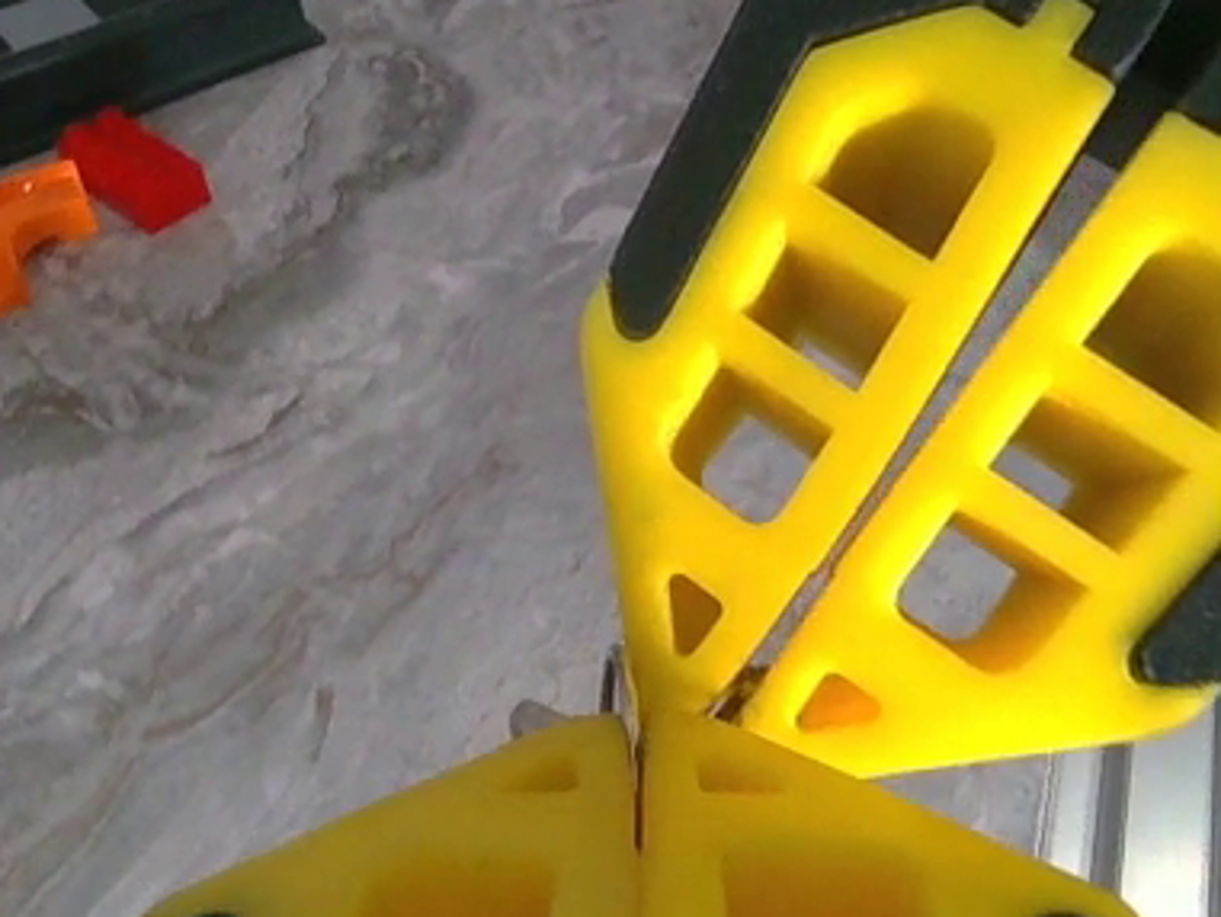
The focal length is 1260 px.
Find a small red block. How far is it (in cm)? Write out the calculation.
Pixel: (139, 174)
Edges: (109, 207), (155, 137)
Apparent span = √((155 - 109)² + (207 - 137)²) = 84 px
Actual span ≈ 3.5 cm
Distance from the camera = focal length · actual span / apparent span = 1260 · 3.5 / 84 = 52.5 cm
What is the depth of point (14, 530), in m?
0.407
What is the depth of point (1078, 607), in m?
0.090
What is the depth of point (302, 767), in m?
0.346
